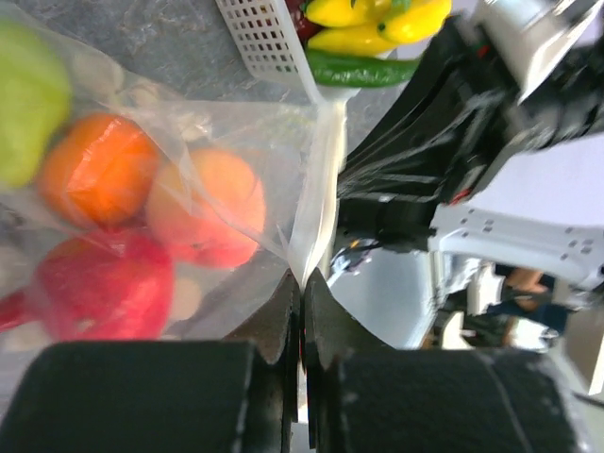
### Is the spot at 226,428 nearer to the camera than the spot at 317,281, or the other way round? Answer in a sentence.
Comparing how far the spot at 317,281 and the spot at 226,428 are from the camera, the nearer is the spot at 226,428.

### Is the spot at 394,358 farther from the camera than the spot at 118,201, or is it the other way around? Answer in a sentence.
In terms of distance to the camera, between the spot at 394,358 and the spot at 118,201 the larger belongs to the spot at 118,201.

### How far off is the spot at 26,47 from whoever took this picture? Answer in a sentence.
Measured from the camera, the spot at 26,47 is 0.239 m away.

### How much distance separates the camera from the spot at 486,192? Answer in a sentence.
Along the camera's viewing axis, the spot at 486,192 is 0.778 m out.

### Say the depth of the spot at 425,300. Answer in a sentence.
The spot at 425,300 is at a depth of 1.011 m.

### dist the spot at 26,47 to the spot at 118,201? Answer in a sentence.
The straight-line distance between the spot at 26,47 and the spot at 118,201 is 0.120 m.

